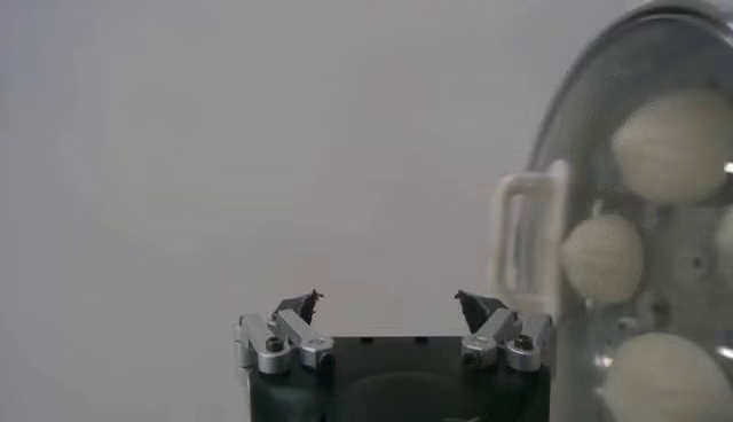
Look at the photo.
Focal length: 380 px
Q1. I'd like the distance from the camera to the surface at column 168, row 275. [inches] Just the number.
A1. 22.4

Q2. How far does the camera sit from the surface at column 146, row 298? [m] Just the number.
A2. 0.576

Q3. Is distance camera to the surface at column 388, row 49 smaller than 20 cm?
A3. No

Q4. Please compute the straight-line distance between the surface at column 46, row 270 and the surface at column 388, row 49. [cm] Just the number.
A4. 64.1

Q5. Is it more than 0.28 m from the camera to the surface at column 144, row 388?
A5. Yes

